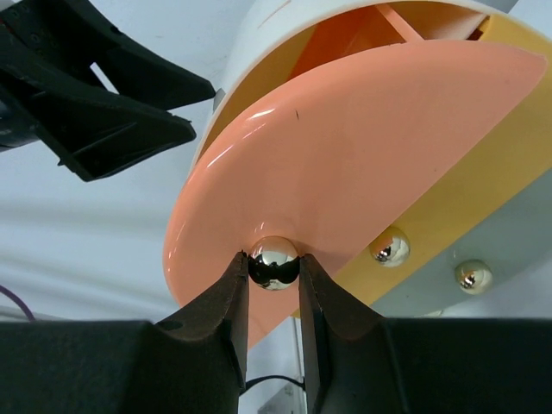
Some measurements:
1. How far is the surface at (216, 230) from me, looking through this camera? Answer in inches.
5.6 in
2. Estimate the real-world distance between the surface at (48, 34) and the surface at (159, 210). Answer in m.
0.412 m
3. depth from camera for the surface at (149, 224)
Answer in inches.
24.8 in
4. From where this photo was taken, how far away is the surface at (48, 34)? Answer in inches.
8.7 in
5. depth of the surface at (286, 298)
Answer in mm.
175 mm
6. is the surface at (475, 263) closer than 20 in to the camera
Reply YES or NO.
YES
